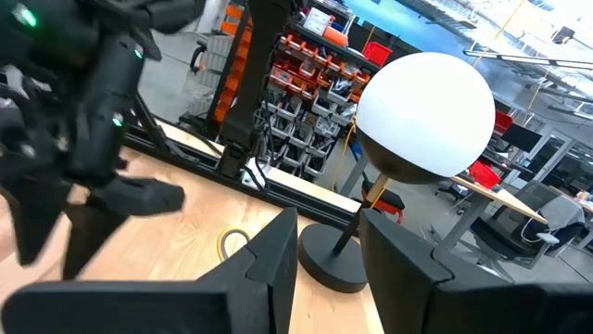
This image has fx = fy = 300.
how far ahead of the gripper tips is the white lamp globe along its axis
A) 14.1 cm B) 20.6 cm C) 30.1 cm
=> C)
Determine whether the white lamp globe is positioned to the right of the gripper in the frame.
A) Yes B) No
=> A)
